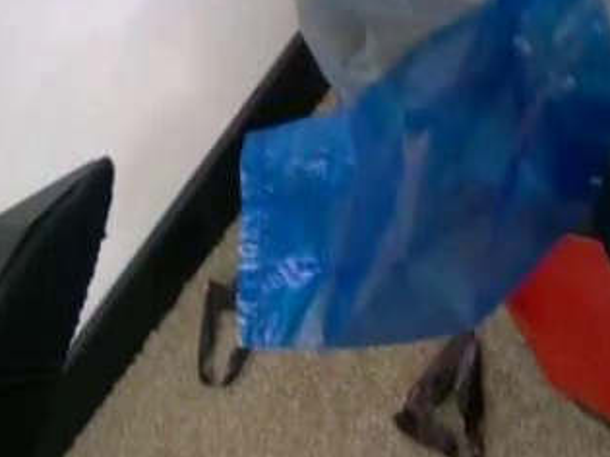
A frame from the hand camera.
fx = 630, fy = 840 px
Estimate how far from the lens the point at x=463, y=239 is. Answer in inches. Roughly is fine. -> Approx. 5 in.
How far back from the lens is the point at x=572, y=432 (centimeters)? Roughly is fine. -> Approx. 32 cm.
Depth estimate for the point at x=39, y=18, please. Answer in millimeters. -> Approx. 393 mm.
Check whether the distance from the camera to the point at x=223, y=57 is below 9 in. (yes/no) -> No.
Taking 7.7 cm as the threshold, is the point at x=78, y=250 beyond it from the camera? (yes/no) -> Yes.
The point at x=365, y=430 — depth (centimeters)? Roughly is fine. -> Approx. 38 cm.
